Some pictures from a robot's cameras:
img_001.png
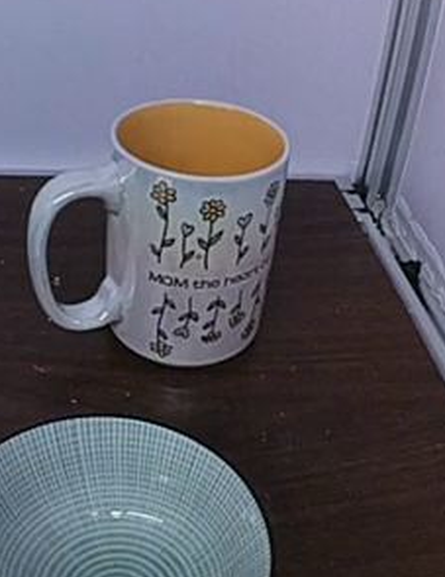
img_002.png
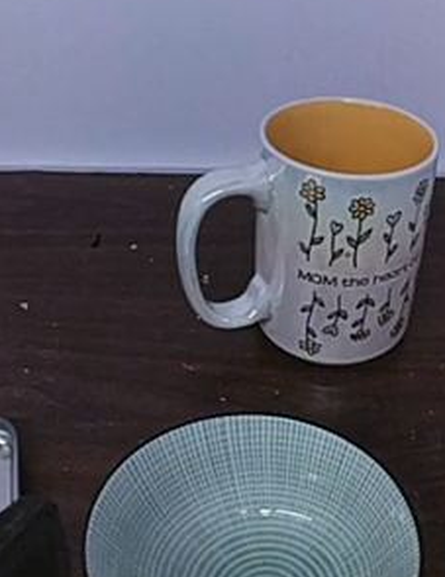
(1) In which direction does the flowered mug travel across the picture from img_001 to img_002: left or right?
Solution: right
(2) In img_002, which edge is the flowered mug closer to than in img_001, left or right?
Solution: right
